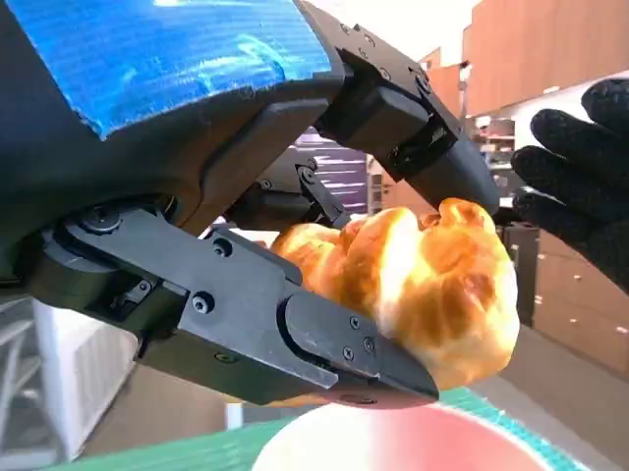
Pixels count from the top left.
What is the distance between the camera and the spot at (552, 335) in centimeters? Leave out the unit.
234
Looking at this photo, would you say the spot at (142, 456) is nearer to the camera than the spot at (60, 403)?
yes
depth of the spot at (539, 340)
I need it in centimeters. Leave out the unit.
237
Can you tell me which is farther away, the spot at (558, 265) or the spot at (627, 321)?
spot at (558, 265)
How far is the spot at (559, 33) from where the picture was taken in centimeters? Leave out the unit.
231
